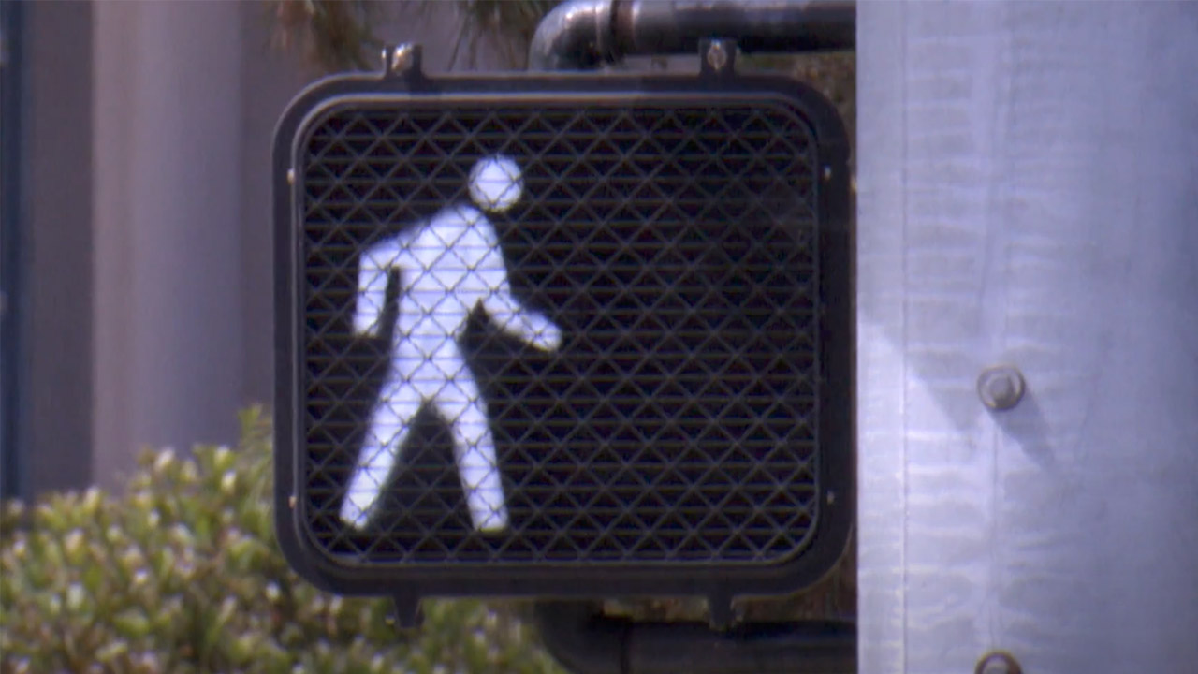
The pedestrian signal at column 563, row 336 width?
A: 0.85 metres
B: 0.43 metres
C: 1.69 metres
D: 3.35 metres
B
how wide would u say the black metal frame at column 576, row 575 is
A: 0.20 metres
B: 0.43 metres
B
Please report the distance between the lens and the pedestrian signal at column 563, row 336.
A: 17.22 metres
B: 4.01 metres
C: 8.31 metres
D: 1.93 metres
D
